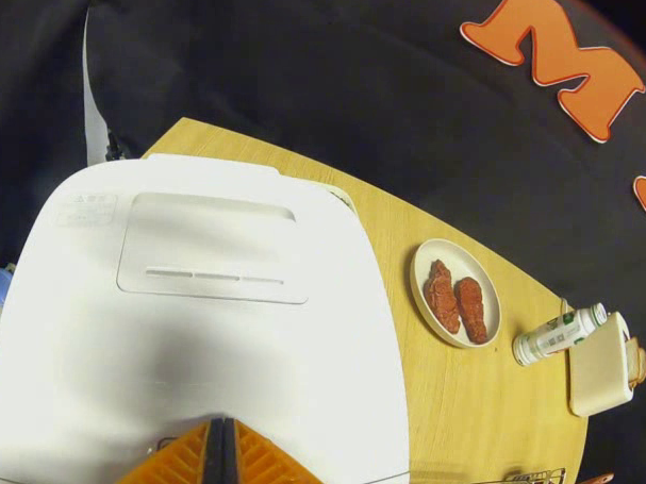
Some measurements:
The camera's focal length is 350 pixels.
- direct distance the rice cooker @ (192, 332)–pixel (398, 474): 12.9 cm
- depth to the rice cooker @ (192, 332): 13.6 cm
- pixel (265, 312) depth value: 15.7 cm
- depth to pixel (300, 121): 65.8 cm
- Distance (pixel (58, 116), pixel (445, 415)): 104.4 cm
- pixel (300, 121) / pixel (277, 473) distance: 68.0 cm
